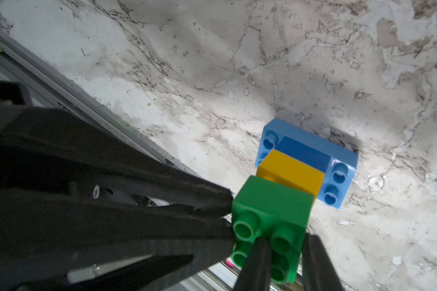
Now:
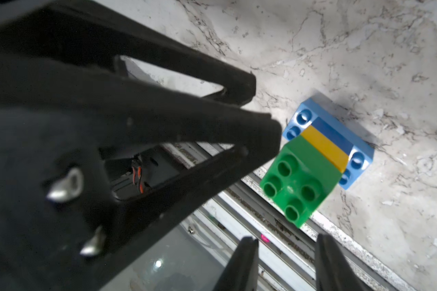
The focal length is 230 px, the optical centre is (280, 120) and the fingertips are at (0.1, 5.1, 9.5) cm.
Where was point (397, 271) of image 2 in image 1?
out of view
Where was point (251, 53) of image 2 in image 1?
[193, 72]
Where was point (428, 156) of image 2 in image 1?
[379, 175]
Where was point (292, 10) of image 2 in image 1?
[229, 26]
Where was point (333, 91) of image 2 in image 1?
[279, 111]
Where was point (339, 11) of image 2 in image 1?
[276, 26]
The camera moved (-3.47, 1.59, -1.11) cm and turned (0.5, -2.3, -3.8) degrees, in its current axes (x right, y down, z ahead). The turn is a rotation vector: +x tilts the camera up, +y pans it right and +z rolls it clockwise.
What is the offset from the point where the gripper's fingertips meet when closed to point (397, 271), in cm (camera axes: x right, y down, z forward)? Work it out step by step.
Match in image 1: out of view, so can't triangulate
Estimated depth ≈ 19.2 cm
Right of the camera ≈ 9.8 cm
Down from the camera ≈ 11.8 cm
From the fingertips = (right, down, depth) - fingertips = (9.8, 11.8, 19.2) - (0.1, 5.1, 9.5) = (9.7, 6.7, 9.7) cm
Between the fingers? no
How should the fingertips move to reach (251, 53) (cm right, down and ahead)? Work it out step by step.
Match in image 1: (193, 72)
Lens distortion: small
Corrected for the turn = (193, 72) rotated by (-0.5, 2.3, 3.8) degrees = (207, 69)
Disparity in x = 207 - 251 = -44 px
Pixels from centre = 207 - 280 = -73 px
Depth = (focal length · move right - pixels from centre · move ahead) / disparity = (230 · (-3.47) - (-73) · (-1.11)) / (-44) = (-798.1 - 81.03) / (-44) = -879.13 / (-44) = 20.0 cm
Right of the camera ≈ -2.5 cm
Down from the camera ≈ -5.5 cm
From the fingertips = (right, down, depth) - fingertips = (-2.5, -5.5, 20.0) - (0.1, 5.1, 9.5) = (-2.6, -10.6, 10.5) cm
Between the fingers? no
